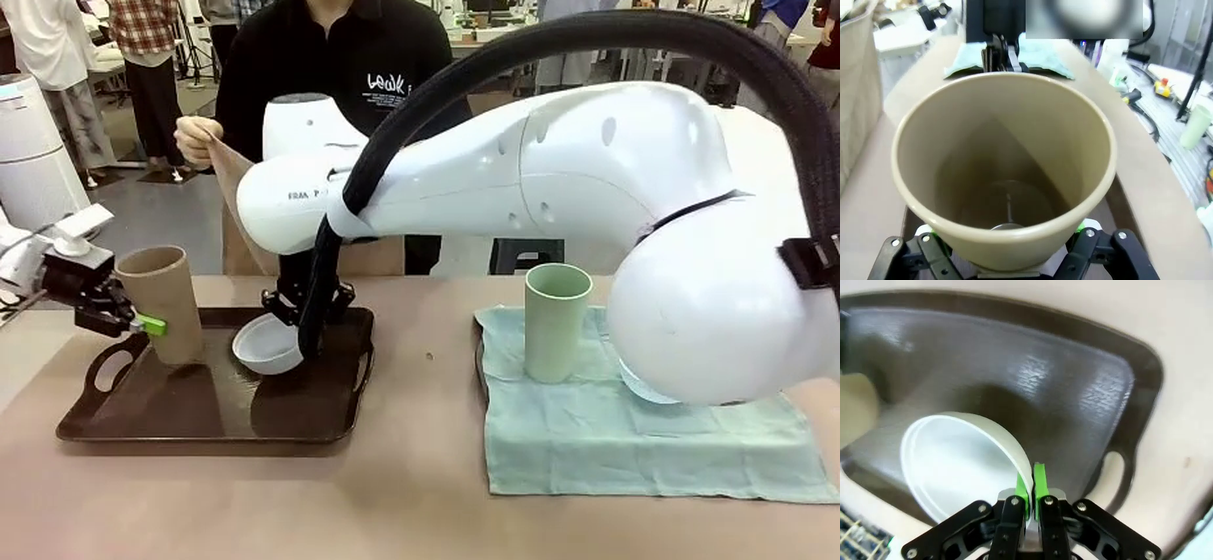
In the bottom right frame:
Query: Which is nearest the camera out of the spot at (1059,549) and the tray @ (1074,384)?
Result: spot at (1059,549)
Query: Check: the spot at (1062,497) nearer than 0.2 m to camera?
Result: Yes.
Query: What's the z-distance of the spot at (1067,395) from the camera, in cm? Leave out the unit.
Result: 18.9
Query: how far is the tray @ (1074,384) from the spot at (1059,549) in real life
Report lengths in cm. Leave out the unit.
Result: 14.1
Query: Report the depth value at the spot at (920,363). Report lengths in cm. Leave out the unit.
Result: 19.5
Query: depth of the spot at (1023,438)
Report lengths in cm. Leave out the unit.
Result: 21.0
